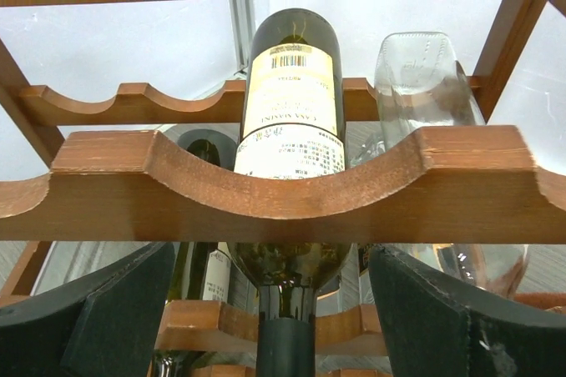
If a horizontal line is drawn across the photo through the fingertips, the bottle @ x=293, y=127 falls above it.
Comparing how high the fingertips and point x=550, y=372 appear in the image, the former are higher.
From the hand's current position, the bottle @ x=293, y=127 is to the right.
